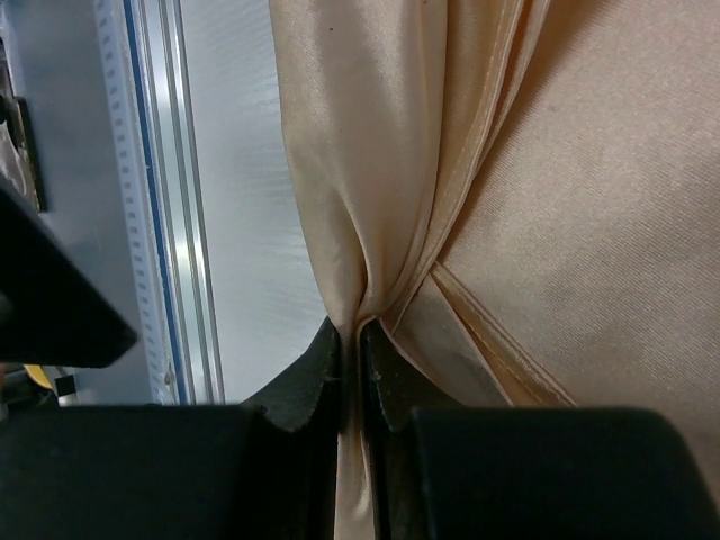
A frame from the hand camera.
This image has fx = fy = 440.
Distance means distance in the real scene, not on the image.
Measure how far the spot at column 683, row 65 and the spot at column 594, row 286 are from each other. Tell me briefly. Straight line: 1.8 inches.
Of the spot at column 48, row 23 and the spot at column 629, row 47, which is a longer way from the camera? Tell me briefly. The spot at column 48, row 23.
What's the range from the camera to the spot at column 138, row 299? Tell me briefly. Somewhere near 14.0 inches.
